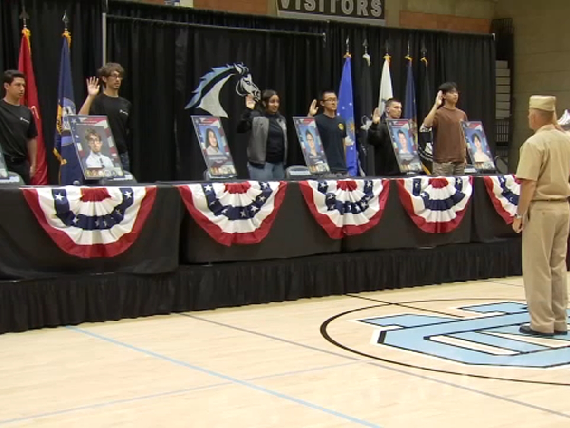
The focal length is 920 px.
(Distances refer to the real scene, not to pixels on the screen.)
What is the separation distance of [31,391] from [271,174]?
4759mm

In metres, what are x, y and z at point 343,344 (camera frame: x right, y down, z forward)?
(0.37, 0.82, 5.85)

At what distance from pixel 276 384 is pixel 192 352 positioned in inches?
36.8

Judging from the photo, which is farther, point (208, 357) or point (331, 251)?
point (331, 251)

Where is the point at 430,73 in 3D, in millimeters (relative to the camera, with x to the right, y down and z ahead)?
(2357, -2272, 14970)

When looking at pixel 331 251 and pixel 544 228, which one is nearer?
pixel 544 228

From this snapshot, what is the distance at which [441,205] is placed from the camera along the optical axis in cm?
838

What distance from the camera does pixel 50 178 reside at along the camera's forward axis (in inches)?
391

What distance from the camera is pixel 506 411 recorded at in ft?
14.2

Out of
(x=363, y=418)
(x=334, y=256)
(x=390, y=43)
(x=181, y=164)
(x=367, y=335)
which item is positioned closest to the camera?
(x=363, y=418)

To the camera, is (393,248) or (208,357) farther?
(393,248)

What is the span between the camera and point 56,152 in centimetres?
902

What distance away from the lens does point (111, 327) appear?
6421 millimetres

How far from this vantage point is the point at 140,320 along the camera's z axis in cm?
671

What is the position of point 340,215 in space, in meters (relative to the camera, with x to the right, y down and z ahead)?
(0.46, 0.01, 7.74)

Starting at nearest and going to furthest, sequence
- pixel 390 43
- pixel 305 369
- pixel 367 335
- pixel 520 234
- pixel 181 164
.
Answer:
1. pixel 305 369
2. pixel 367 335
3. pixel 520 234
4. pixel 181 164
5. pixel 390 43

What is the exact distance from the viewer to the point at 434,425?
409 centimetres

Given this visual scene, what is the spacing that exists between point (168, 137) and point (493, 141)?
6.75m

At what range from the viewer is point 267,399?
4523 mm

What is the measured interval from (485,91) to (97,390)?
40.1 feet

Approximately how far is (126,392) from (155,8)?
7.71 m

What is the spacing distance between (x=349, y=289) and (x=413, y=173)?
63.0 inches

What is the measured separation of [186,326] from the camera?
6.45 meters
